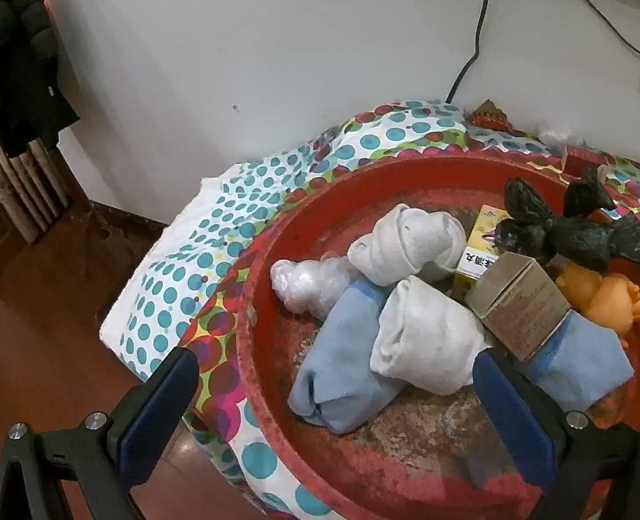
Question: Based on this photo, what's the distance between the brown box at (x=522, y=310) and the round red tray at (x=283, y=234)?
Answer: 18.1 centimetres.

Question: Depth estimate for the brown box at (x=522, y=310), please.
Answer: 14.6 centimetres.

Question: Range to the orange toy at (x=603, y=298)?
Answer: 15.5 centimetres.

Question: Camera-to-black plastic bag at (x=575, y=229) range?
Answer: 15.7 centimetres.

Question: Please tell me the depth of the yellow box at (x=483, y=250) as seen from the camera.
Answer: 21.7 centimetres.

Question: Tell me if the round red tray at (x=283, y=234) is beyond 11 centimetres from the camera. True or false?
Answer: True.

